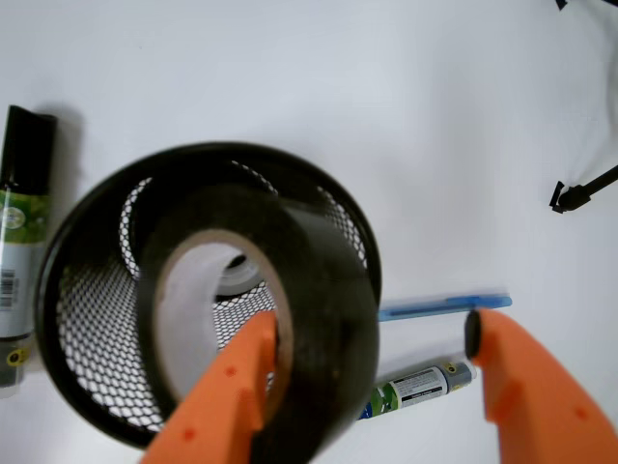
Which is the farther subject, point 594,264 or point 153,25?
point 594,264

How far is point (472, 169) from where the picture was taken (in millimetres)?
244

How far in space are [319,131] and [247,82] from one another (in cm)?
4.7

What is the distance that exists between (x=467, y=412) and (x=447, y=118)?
26.2 cm

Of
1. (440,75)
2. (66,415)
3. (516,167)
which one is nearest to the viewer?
(66,415)

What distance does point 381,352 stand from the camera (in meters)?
0.25

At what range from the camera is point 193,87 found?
0.539 ft

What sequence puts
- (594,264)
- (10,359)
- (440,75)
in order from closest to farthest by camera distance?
(10,359)
(440,75)
(594,264)

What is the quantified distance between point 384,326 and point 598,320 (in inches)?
10.70

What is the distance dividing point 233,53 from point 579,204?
288 mm

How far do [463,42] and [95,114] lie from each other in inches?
8.70

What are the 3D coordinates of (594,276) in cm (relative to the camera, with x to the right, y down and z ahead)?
(27.5, 3.9, 33.0)

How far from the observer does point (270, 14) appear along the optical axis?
0.562 feet

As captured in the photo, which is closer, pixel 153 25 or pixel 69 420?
pixel 153 25

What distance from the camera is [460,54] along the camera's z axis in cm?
21.9

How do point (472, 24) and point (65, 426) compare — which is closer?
point (65, 426)

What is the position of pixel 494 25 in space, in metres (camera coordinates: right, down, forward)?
(0.120, -0.145, 0.225)

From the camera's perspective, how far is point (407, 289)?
9.68 inches

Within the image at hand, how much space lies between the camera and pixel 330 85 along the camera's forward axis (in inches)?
7.51

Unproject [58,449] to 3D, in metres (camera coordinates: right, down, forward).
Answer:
(-0.146, 0.118, 0.181)

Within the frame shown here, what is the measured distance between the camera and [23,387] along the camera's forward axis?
16.7cm

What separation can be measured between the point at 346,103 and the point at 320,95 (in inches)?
0.68

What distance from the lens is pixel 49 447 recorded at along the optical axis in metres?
0.18
